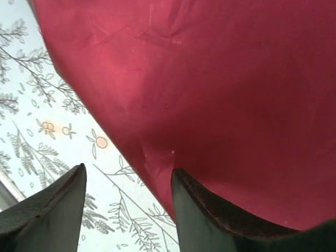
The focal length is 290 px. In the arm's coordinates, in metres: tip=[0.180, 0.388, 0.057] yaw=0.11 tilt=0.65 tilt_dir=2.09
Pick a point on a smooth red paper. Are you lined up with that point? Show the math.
Smooth red paper: at (202, 72)
Going straight down, the gripper lands at: (145, 151)
Offset right in the image ≈ 0.032 m
Offset up in the image ≈ 0.050 m
Image right, in the arm's axes = (cos(yaw), sin(yaw)) = (cos(0.11), sin(0.11)) = (0.994, 0.110)
Image up, in the arm's axes = (-sin(yaw), cos(yaw)) = (-0.110, 0.994)
Move = offset right × image right + offset up × image up = 0.032 × (0.994, 0.110) + 0.050 × (-0.110, 0.994) = (0.026, 0.053) m
Target = tip + move = (0.180, 0.388) + (0.026, 0.053) = (0.206, 0.441) m
Length of the move = √(0.026² + 0.053²) = 0.059 m
Lined up (within 0.02 m)? 0.059 ≥ 0.02, so no
